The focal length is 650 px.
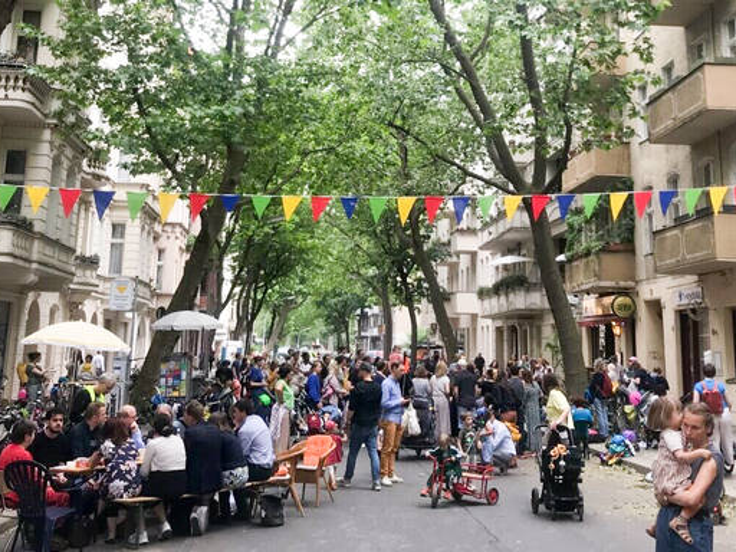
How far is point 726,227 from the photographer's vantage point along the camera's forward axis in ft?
51.3

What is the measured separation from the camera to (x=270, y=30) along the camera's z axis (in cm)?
1651

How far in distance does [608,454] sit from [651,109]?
1108 cm

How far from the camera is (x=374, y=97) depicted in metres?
17.8

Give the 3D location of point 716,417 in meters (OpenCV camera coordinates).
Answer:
(5.67, 2.30, 10.40)

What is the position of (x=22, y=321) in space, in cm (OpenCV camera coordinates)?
(-1074, 141, 2033)

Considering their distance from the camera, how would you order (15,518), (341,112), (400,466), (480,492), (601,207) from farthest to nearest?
(601,207), (341,112), (400,466), (480,492), (15,518)

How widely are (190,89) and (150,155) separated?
2946 millimetres

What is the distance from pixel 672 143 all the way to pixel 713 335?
5665 mm

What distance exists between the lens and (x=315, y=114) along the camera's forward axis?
16.9m

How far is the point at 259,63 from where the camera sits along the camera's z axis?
14669 millimetres

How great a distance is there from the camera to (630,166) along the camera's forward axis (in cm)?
2278

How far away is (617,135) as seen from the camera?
15243 millimetres

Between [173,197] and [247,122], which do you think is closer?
[173,197]

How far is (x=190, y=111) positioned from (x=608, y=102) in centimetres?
943

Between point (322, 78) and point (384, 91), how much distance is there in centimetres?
175

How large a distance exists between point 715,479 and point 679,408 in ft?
2.49

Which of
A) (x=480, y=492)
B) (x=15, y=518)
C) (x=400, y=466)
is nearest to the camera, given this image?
(x=15, y=518)

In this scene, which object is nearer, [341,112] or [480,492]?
[480,492]

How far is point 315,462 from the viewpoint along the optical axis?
912 cm

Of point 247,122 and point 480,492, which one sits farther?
point 247,122

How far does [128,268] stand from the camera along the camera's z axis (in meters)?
30.7

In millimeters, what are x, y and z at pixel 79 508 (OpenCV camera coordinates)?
(-3139, 2530, 7116)
